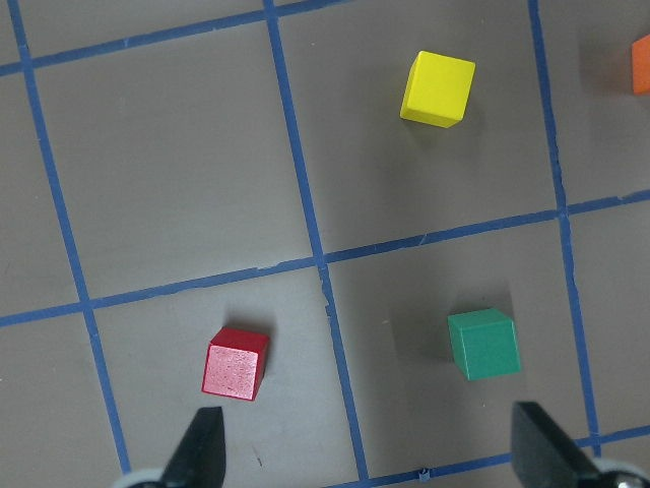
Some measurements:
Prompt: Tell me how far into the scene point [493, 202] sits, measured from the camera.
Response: Point [493, 202] sits about 458 mm away.

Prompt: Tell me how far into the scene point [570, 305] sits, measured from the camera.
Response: Point [570, 305] sits about 467 mm away.

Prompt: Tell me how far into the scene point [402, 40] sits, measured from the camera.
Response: Point [402, 40] sits about 444 mm away.

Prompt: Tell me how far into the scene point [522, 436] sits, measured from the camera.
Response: Point [522, 436] sits about 137 mm away.

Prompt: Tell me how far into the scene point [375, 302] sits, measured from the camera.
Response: Point [375, 302] sits about 468 mm away.

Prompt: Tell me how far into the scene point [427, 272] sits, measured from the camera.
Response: Point [427, 272] sits about 465 mm away.

